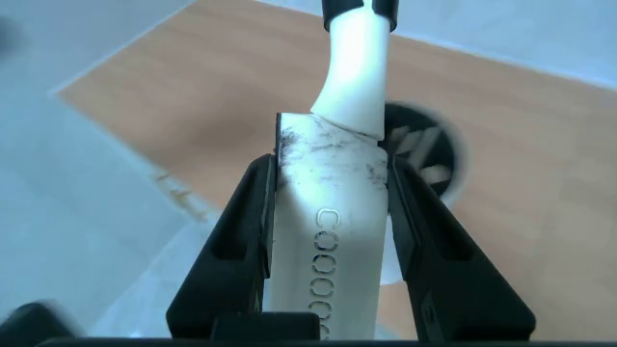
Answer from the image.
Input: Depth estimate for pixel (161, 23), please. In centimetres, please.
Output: Somewhere near 96.6 cm.
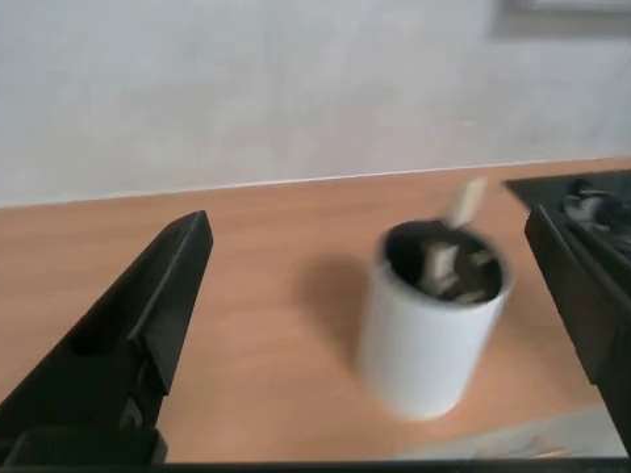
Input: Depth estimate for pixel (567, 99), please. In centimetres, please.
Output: Somewhere near 98.4 cm.
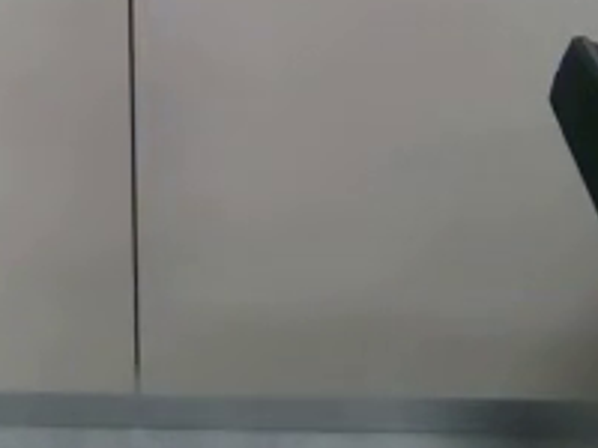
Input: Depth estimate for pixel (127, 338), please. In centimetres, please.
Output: Somewhere near 76.8 cm.
